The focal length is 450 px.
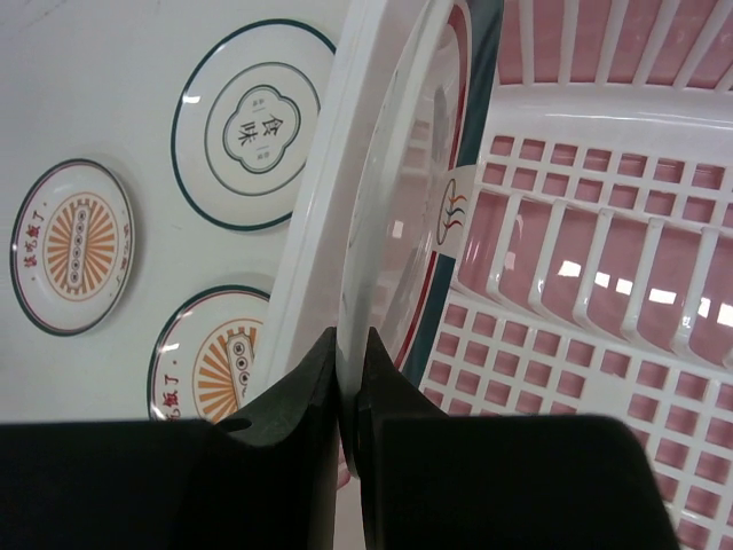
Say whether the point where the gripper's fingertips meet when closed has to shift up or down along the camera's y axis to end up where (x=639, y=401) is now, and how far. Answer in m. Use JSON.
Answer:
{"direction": "down", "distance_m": 0.053}

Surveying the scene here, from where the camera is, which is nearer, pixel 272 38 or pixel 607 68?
pixel 607 68

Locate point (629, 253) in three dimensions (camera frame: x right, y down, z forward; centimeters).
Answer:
(15.6, -1.5, 26.9)

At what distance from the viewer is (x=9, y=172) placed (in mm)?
518

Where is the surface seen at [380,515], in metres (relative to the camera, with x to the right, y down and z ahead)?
(0.001, 0.015, 0.029)

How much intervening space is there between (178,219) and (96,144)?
144mm

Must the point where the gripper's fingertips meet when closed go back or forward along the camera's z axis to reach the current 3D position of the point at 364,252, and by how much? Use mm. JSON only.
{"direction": "back", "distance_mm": 47}

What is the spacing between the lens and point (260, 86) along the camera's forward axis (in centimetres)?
39.0

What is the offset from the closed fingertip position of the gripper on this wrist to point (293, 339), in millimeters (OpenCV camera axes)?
(-28, 8, 50)

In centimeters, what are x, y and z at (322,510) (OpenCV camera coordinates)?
(-0.7, 3.7, 7.2)

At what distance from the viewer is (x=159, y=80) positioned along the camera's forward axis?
441mm

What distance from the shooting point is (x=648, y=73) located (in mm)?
242

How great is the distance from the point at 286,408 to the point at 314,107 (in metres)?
0.331

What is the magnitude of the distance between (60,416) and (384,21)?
0.489 m

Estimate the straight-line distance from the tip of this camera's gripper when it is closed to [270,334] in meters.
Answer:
0.065

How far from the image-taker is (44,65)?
50.8cm

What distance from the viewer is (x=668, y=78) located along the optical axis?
0.797 ft

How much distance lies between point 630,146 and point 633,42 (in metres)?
0.068

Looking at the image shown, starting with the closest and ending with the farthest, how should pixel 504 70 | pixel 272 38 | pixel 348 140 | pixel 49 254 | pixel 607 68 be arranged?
1. pixel 348 140
2. pixel 607 68
3. pixel 504 70
4. pixel 272 38
5. pixel 49 254

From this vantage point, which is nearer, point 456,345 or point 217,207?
point 456,345

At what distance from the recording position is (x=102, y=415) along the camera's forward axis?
0.438 m

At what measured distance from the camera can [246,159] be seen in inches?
15.39

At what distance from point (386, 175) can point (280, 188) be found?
0.961ft

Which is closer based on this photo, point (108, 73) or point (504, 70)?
point (504, 70)

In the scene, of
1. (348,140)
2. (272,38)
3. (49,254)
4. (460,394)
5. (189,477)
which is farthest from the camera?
(49,254)

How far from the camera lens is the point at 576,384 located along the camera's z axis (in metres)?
0.274

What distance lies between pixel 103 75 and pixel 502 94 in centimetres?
41.9
